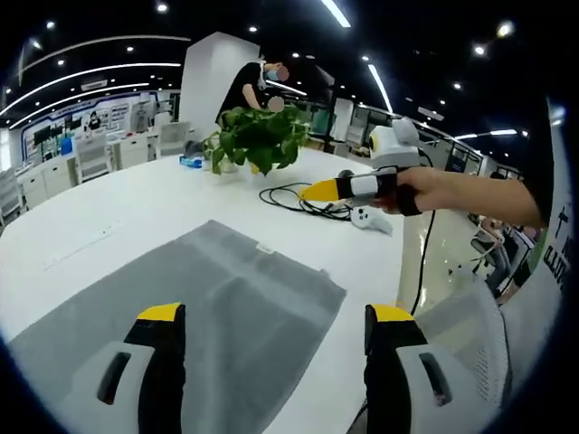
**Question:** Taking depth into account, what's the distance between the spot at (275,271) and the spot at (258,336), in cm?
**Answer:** 13.2 cm.

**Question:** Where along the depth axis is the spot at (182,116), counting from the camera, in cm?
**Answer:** 297.2 cm.

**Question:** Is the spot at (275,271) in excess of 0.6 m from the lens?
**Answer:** No.

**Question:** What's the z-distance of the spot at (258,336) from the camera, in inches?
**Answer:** 8.7 in.

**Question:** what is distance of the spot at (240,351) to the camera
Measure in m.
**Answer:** 0.197 m.

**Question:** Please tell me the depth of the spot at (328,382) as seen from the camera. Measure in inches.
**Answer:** 6.7 in.

